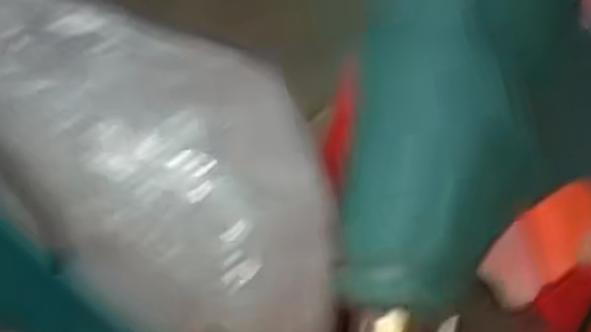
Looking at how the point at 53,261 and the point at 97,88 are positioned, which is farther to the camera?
the point at 97,88

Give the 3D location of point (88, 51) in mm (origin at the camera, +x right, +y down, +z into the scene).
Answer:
(-119, -66, 589)

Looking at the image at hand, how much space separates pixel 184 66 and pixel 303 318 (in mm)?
165

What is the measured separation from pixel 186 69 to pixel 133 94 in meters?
0.04

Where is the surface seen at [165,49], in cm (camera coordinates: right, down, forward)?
(-7.5, -6.8, 58.9)

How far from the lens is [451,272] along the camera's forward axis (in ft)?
0.61

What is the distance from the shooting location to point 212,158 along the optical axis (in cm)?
57.0

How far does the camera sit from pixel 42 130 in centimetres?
60.1

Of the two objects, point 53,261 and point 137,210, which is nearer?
point 53,261

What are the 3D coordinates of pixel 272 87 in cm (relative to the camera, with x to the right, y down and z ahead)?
(-1.3, -4.6, 59.0)

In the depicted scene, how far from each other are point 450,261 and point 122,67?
1.433 feet

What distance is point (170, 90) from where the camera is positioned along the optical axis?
0.60 m

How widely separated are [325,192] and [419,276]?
0.39 m

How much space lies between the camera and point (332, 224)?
562mm

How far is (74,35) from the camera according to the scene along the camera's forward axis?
585 millimetres

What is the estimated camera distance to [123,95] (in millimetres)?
609

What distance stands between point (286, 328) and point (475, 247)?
360mm

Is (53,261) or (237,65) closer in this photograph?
(53,261)

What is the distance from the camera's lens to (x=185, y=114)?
593 mm

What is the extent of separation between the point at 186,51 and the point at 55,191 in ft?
0.36

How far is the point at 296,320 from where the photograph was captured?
0.54m
